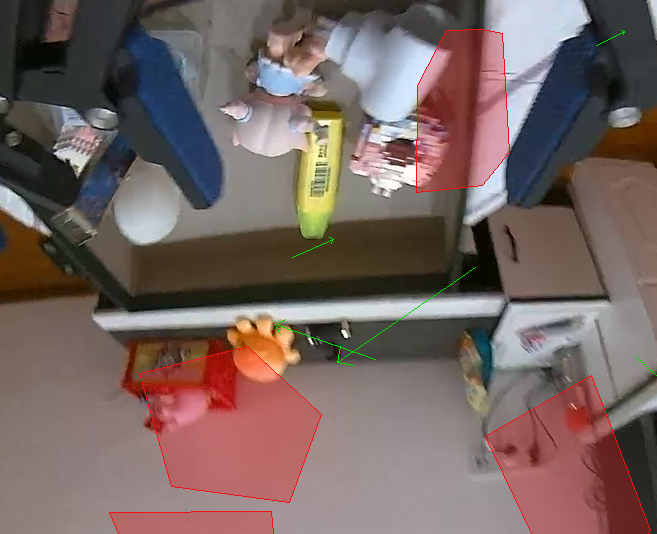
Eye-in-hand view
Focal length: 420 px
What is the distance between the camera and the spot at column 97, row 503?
113.7 centimeters from the camera.
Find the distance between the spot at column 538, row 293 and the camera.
94.8 centimeters or so.
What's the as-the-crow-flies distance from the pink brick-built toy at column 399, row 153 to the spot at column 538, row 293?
86.8 centimeters
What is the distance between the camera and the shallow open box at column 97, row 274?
I'd say 29.9 centimeters.
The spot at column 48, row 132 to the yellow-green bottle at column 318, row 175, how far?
My estimate is 19.4 centimeters.
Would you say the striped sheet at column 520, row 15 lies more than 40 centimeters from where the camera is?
No
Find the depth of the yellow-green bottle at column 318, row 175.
26.4 centimeters, roughly.
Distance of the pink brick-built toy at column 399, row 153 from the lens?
Close to 23.4 centimeters.
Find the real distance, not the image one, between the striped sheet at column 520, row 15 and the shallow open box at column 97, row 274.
They're about 33.5 centimeters apart.
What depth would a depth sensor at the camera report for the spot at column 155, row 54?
Roughly 7.5 centimeters.
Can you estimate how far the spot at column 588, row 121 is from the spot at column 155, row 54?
I get 9.0 centimeters.
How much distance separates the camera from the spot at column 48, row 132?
23.2 centimeters or so.
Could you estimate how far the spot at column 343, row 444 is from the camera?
The depth is 117.2 centimeters.
